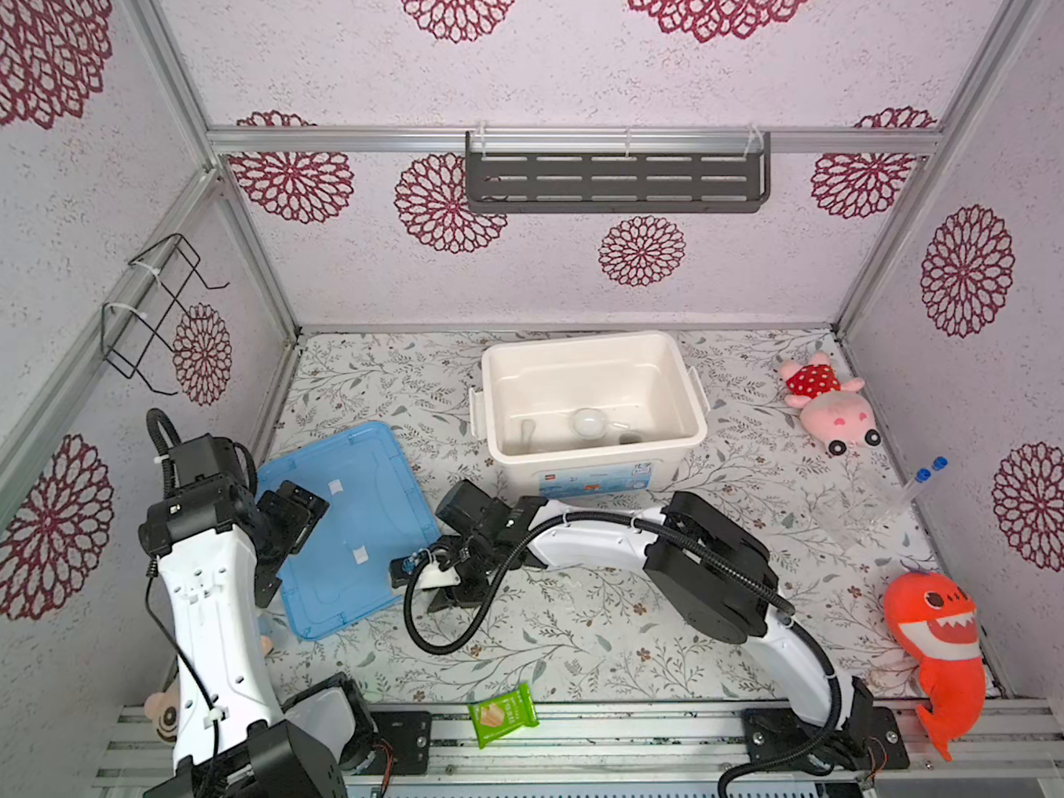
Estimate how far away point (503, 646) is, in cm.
83.9
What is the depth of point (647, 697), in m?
0.795
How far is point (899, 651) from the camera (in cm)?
82.8
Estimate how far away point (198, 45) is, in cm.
84.9
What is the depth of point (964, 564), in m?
0.957
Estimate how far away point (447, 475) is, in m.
1.013
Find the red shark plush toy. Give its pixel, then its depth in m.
(930, 615), 0.774 m
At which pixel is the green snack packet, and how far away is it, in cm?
(511, 711), 76.8 cm
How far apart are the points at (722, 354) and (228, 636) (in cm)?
100.8
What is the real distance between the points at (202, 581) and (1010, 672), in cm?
105.9
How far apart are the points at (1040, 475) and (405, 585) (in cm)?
86.7
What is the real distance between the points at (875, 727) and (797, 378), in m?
0.569
